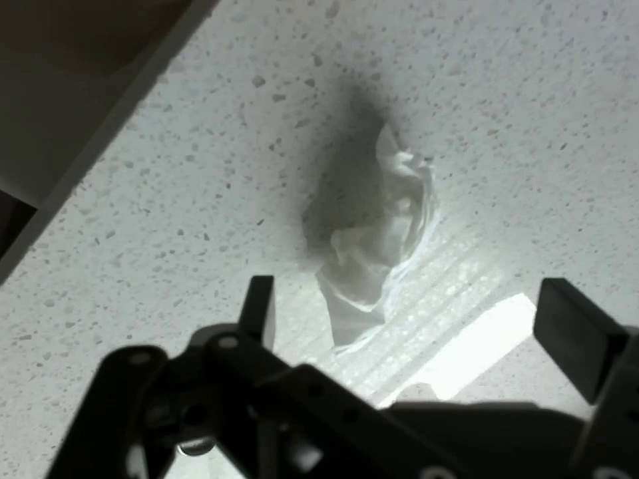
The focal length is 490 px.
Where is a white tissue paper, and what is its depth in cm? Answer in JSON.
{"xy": [369, 263], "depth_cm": 20.9}
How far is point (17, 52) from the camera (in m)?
0.42
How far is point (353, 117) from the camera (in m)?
0.21
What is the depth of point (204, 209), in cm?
21.5
